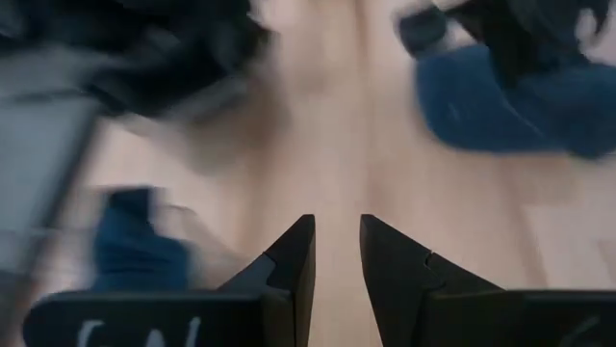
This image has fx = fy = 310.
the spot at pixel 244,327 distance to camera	0.04 meters
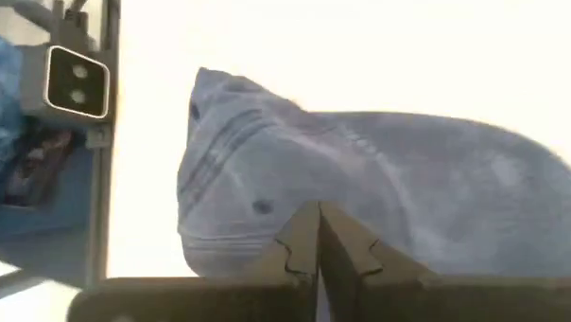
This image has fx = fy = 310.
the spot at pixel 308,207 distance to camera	0.10 meters
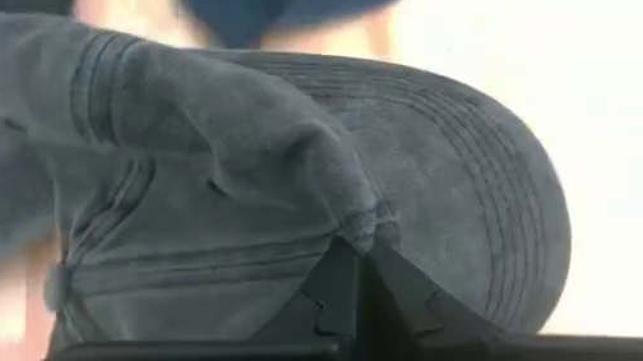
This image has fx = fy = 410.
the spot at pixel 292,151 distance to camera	0.12 meters
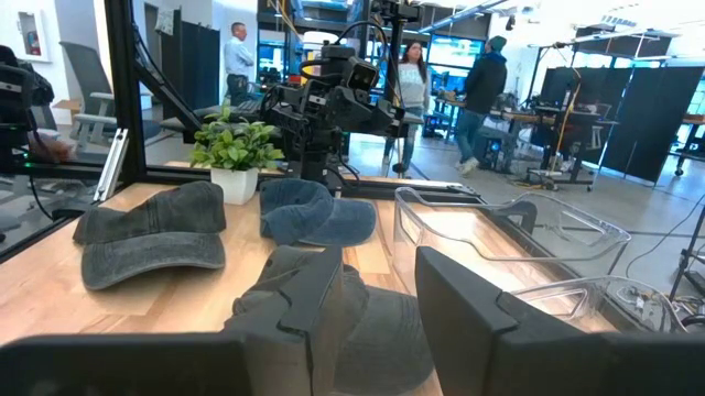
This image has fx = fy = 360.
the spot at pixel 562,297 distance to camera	0.47 meters
